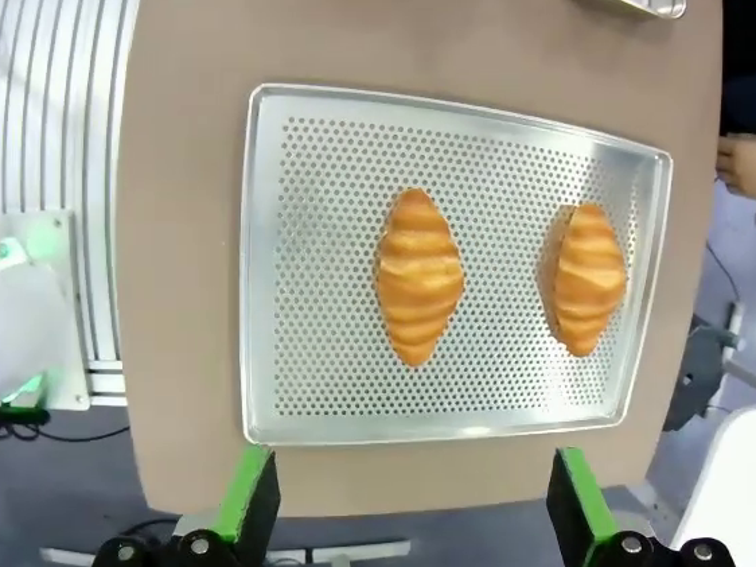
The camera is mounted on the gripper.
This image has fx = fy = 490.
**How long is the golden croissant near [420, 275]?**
145mm.

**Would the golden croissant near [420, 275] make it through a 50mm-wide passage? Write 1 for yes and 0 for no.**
0

